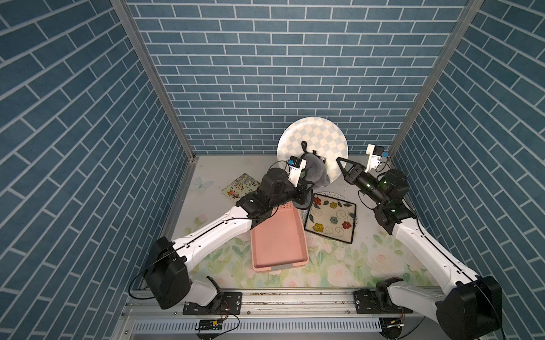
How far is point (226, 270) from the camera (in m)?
0.825
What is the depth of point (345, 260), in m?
0.852
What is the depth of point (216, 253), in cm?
87.0
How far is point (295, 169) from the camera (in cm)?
65.3
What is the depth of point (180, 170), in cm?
116.6
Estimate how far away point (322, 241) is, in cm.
90.4
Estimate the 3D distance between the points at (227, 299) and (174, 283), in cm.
43.6
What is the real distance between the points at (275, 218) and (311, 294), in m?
0.337
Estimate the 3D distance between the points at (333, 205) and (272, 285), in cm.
44.2
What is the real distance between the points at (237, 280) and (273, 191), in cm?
46.1
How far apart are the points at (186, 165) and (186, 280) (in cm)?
93.8
